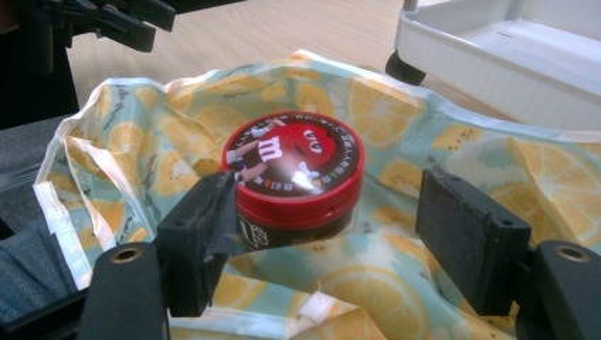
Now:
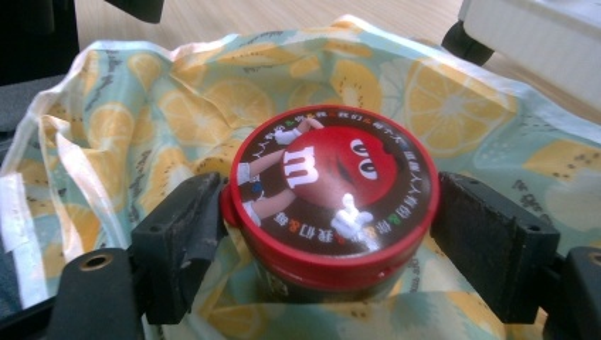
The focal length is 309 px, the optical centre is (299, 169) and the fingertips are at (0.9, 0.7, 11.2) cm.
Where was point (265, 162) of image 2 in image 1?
[246, 148]
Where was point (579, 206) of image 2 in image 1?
[466, 167]
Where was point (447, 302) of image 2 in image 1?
[382, 239]
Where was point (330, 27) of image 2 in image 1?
[290, 59]
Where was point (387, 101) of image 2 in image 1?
[337, 111]
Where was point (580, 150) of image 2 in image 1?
[462, 129]
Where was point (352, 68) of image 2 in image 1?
[309, 89]
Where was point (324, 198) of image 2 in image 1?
[286, 166]
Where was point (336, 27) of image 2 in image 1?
[294, 59]
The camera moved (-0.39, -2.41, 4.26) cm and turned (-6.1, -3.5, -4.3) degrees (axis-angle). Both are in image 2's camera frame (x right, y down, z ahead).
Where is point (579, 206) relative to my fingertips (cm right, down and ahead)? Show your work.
Match in image 1: (466, 167)
Lens distortion: small
With the camera's turn undone = (466, 167) rotated by (6.1, 3.5, 4.3) degrees = (493, 147)
Disparity in x = 493 - 579 = -86 px
Pixels from centre = 493 - 299 = 194 px
Depth = (focal length · move right - pixels from centre · move ahead) / disparity = (309 · (-0.39) - 194 · 4.26) / (-86) = (-120.51 - 826.44) / (-86) = -946.95 / (-86) = 11.0 cm
Right of the camera = (x - centre x) · depth / focal length = (579 - 299) · 11.0 / 309 = 10.0 cm
Down from the camera = (y - centre y) · depth / focal length = (206 - 169) · 11.0 / 309 = 1.3 cm
From the fingertips = (right, down, depth) - fingertips = (10.0, 1.3, 11.0) - (0.9, 0.7, 11.2) = (9.1, 0.6, -0.2) cm
If I closed now, would that point be between the fingertips? no
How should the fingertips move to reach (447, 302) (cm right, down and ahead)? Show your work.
Match in image 1: (382, 239)
Lens distortion: small
With the camera's turn undone = (382, 239) rotated by (6.1, 3.5, 4.3) degrees = (396, 213)
Disparity in y = 213 - 302 = -89 px
Pixels from centre = 213 - 169 = 44 px
Depth = (focal length · move down - pixels from centre · move ahead) / disparity = (309 · (-2.41) - 44 · 4.26) / (-89) = (-744.69 - 187.44) / (-89) = -932.13 / (-89) = 10.5 cm
Right of the camera = (x - centre x) · depth / focal length = (447 - 299) · 10.5 / 309 = 5.0 cm
Down from the camera = (y - centre y) · depth / focal length = (302 - 169) · 10.5 / 309 = 4.5 cm
From the fingertips = (right, down, depth) - fingertips = (5.0, 4.5, 10.5) - (0.9, 0.7, 11.2) = (4.1, 3.8, -0.7) cm
If I closed now, would that point be between the fingertips? no
